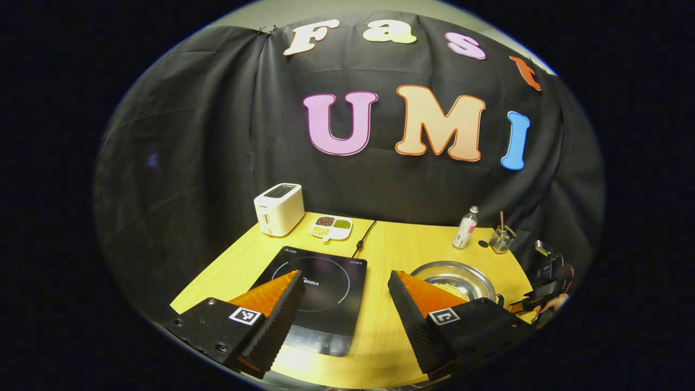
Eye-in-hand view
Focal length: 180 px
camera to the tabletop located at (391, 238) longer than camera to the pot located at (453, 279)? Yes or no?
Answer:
yes
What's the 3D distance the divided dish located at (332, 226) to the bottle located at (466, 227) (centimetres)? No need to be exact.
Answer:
about 54cm
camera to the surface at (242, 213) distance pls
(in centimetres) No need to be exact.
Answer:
about 84cm
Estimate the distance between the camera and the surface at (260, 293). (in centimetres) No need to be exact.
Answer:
about 10cm
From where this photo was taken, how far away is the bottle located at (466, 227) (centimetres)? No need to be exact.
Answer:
about 54cm
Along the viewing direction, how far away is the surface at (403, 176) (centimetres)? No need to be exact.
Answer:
about 69cm
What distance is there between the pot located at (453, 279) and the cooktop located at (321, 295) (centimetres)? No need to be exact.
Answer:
about 39cm
